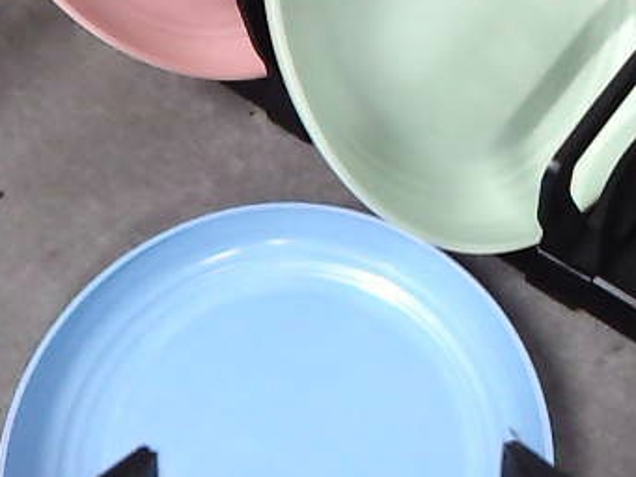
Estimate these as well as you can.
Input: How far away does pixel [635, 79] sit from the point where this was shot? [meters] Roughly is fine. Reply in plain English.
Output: The estimated depth of pixel [635, 79] from the camera is 0.29 m.
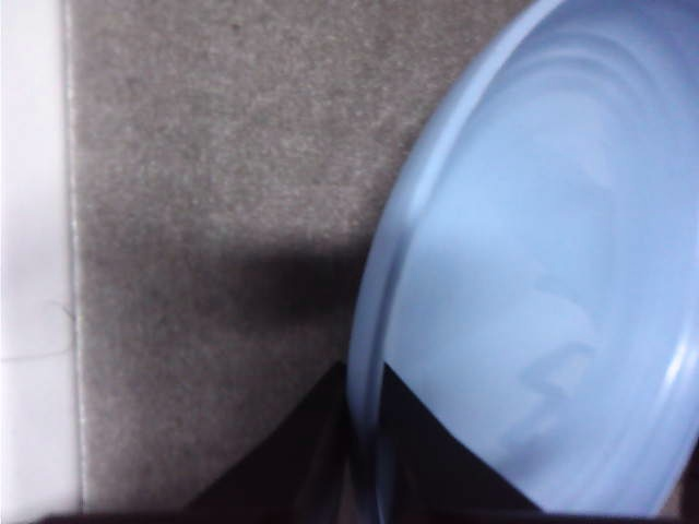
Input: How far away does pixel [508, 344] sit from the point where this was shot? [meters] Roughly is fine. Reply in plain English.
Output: The estimated depth of pixel [508, 344] from the camera is 0.16 m.
